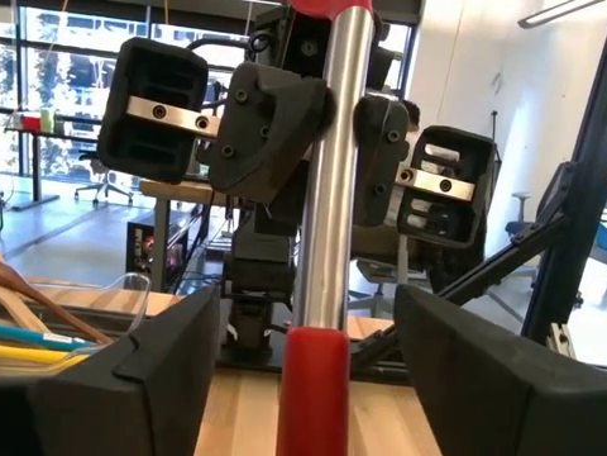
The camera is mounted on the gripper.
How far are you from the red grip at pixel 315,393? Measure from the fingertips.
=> 2.5 cm
